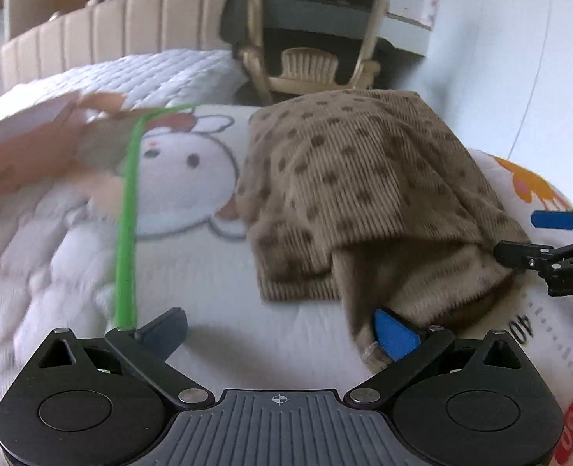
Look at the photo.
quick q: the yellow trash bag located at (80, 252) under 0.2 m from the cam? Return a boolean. I don't see the yellow trash bag anywhere in the frame.
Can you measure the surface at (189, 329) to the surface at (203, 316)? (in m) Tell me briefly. About 0.011 m, straight-line.
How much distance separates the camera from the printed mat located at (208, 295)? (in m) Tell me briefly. Somewhere near 0.165 m.
